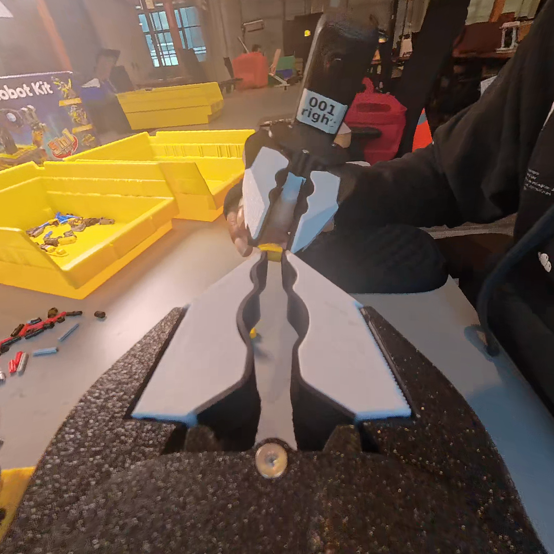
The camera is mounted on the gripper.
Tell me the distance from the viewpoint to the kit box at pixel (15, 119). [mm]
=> 500 mm
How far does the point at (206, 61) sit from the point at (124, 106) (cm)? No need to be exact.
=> 454 cm
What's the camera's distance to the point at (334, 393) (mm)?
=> 68 mm
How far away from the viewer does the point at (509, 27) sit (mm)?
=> 2744 mm
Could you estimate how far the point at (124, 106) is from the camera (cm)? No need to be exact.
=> 91 cm
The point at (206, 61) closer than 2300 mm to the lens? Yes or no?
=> no
